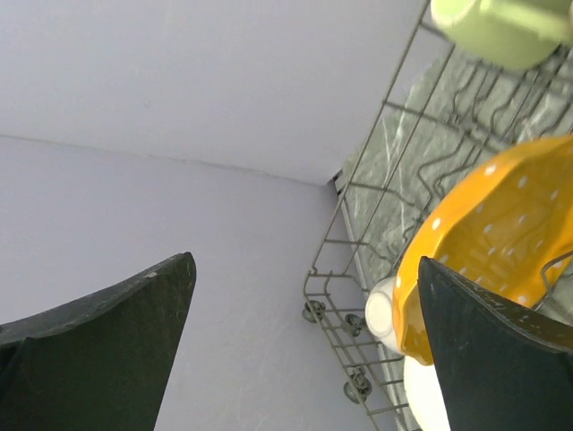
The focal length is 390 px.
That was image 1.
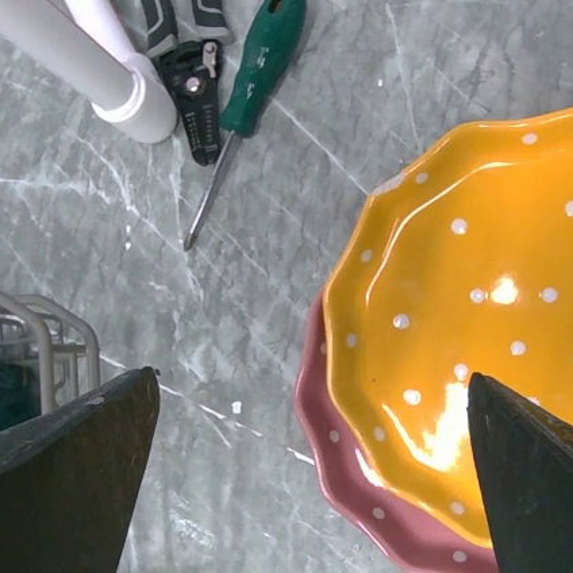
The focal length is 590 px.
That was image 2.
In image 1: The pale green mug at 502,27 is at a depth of 315 mm.
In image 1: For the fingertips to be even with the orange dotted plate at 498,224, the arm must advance 83 mm.
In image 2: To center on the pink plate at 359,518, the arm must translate right.
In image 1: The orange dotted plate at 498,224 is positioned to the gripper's right.
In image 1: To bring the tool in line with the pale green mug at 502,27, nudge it right.
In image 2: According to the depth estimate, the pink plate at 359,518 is 289 mm from the camera.
